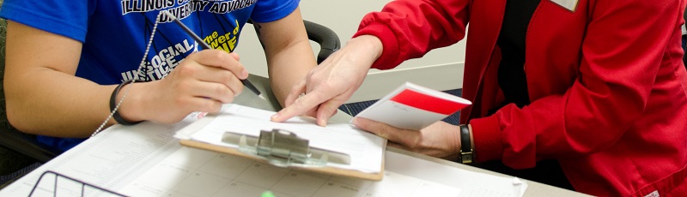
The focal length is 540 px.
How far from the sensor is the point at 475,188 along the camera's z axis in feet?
2.27

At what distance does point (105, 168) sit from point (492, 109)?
0.77 meters

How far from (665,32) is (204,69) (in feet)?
2.25

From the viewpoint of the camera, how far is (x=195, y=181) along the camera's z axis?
680 mm

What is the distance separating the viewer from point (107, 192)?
25.3 inches

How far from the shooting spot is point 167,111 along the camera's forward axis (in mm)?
758

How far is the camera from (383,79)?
2486 millimetres

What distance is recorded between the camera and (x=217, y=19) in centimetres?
104

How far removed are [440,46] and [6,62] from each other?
786mm

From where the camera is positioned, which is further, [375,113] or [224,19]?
[224,19]

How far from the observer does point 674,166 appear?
93 cm

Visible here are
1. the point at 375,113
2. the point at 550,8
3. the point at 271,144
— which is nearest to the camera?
the point at 271,144

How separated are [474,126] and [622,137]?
0.89 feet

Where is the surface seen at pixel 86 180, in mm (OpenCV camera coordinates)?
(-320, 102, 675)

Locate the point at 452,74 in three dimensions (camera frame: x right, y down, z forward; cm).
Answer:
(52, -12, 259)

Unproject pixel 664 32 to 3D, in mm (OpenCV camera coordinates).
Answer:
(485, -99, 820)

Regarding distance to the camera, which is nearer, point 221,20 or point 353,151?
point 353,151

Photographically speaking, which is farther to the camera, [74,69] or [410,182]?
[74,69]

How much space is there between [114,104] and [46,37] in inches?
5.9

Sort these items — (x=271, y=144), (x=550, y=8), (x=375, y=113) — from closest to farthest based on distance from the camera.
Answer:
(x=271, y=144), (x=375, y=113), (x=550, y=8)

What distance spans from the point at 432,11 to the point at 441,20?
30mm

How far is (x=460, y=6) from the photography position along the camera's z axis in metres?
1.09

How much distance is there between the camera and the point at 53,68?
82cm
